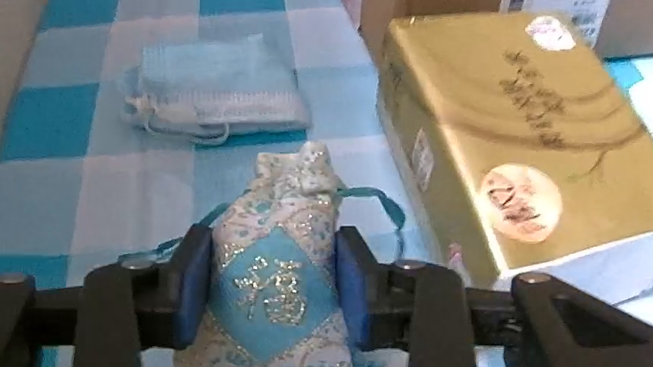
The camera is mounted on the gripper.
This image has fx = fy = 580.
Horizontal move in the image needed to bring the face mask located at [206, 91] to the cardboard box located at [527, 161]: right.
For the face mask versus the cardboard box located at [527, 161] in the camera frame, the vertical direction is up.
